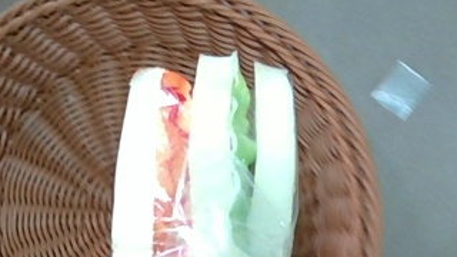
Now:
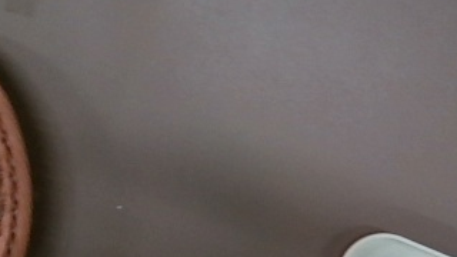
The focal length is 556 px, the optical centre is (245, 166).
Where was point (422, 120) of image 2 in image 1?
out of view
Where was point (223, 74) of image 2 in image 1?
out of view
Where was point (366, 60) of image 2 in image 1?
out of view
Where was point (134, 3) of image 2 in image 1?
out of view
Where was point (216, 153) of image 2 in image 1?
out of view
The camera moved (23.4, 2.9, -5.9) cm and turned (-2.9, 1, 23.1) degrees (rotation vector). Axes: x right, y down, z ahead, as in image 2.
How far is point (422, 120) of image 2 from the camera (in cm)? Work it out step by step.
Match in image 1: out of view, so can't triangulate
Estimated depth ≈ 40.8 cm
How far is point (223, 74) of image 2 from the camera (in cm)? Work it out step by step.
Match in image 1: out of view, so can't triangulate
Estimated depth ≈ 41.4 cm
